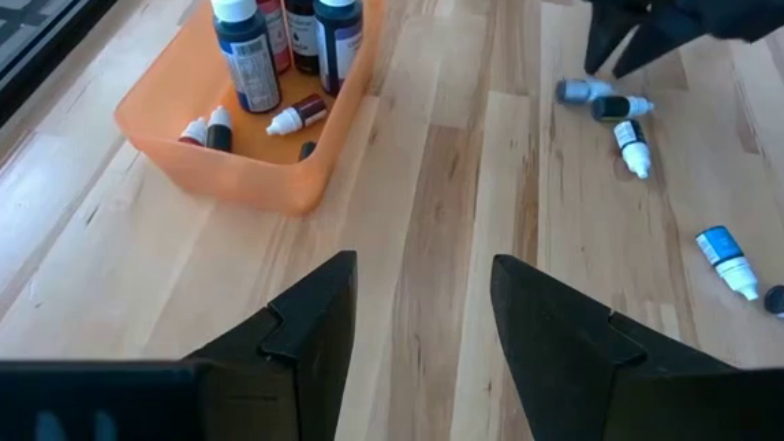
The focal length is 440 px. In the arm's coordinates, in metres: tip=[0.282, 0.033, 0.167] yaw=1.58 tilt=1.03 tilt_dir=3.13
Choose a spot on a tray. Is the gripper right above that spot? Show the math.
Tray: pixel (247, 112)
Spot straight below the gripper: (401, 425)
Gap right in the picture ≈ -0.121 m
Gap up in the picture ≈ 0.221 m
Picture right, in the arm's axes = (cos(yaw), sin(yaw)) = (cos(1.58), sin(1.58)) = (-0.009, 1.000)
Picture up, in the arm's axes = (-sin(yaw), cos(yaw)) = (-1.000, -0.009)
Move = gap right * picture right + gap up * picture up = -0.121 * (-0.009, 1.000) + 0.221 * (-1.000, -0.009) = (-0.220, -0.123) m
Goal = tip + move = (0.282, 0.033) + (-0.220, -0.123) = (0.062, -0.090) m
Distance to move = sqrt((-0.220)^2 + (-0.123)^2) = 0.252 m
Lined up (within 0.02 m)? 0.252 >= 0.02, so no
